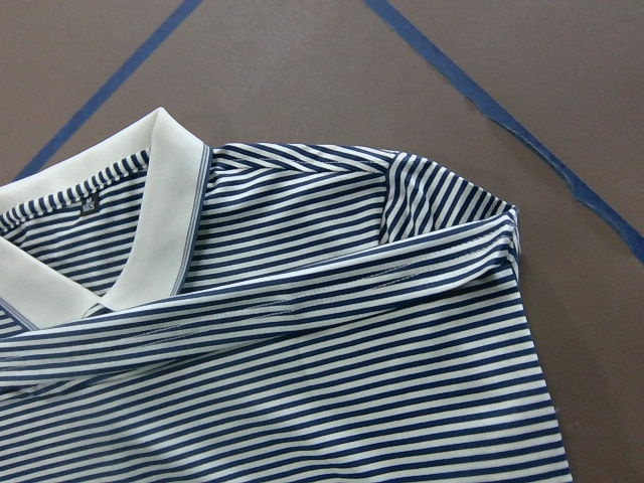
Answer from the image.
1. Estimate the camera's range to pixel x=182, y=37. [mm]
310 millimeters
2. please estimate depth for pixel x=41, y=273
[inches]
12.0 inches
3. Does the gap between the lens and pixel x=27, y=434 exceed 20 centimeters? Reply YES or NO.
YES
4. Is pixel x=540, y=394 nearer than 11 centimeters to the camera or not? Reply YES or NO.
NO
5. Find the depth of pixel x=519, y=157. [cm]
26.1 centimeters
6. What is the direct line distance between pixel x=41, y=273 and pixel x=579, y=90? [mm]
346 millimeters
